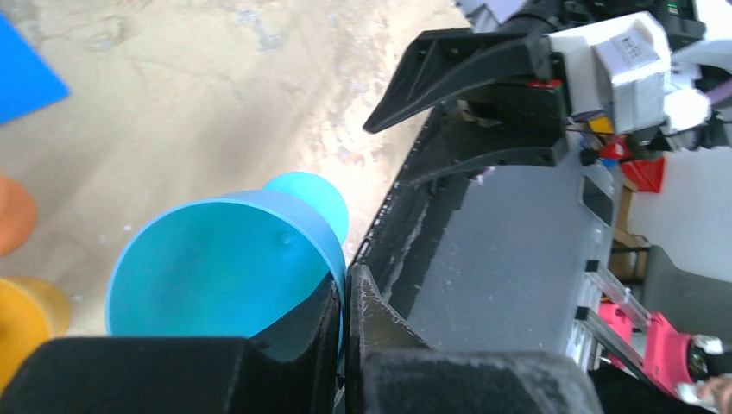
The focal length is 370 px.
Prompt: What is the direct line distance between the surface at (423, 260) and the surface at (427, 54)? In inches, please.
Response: about 13.4 inches

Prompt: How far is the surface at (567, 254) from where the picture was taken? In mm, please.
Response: about 773 millimeters

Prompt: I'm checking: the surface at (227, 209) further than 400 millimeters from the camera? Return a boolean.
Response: false

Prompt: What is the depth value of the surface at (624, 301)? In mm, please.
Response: about 841 millimeters

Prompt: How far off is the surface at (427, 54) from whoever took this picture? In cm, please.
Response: about 26.3 centimeters

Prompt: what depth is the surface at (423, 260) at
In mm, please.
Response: about 548 millimeters

